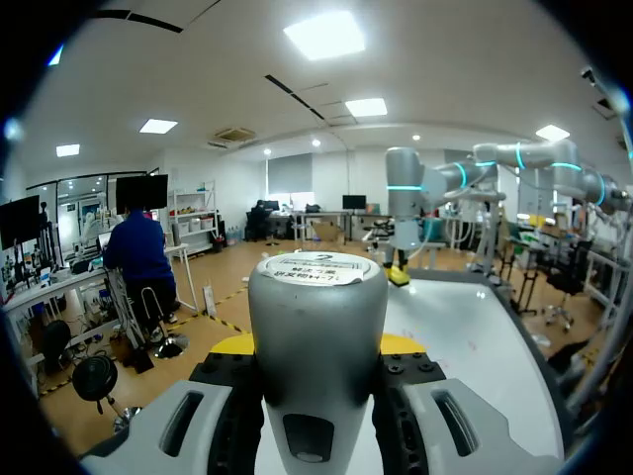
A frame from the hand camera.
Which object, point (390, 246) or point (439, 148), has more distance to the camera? point (439, 148)
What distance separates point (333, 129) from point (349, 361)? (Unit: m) 4.4 metres
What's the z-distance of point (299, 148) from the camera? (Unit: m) 5.0 metres
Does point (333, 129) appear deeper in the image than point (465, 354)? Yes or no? yes
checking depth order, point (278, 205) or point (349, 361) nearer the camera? point (349, 361)
